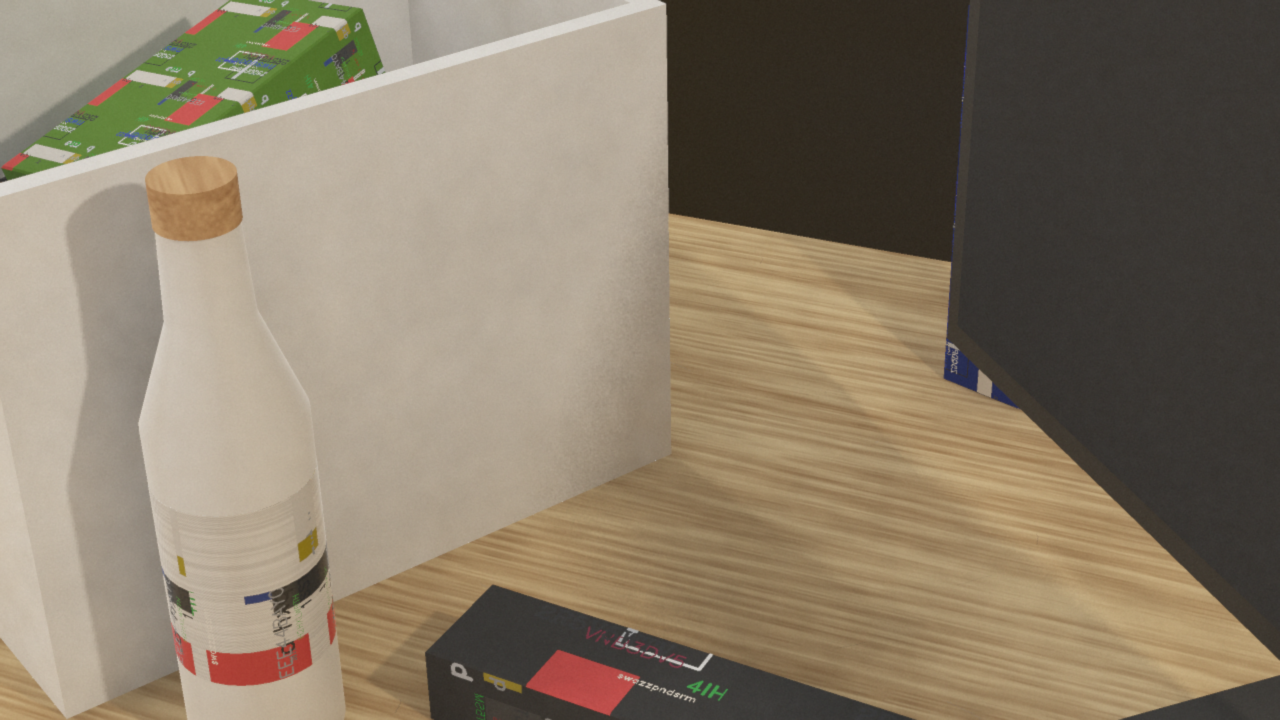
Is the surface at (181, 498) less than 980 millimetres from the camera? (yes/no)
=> yes
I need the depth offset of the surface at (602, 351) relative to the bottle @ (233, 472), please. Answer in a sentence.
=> Taking the bottle @ (233, 472) as the reference, the surface at (602, 351) is farther away by 195 millimetres.
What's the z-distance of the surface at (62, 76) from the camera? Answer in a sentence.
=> The camera is separated from the surface at (62, 76) by 885 millimetres.
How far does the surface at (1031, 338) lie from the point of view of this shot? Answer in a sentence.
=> The z-distance from the camera to the surface at (1031, 338) is 804 millimetres.
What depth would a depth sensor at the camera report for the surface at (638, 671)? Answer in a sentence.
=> Relative to the camera, the surface at (638, 671) sits at a depth of 751 millimetres.
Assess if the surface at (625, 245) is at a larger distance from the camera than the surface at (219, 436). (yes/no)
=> yes
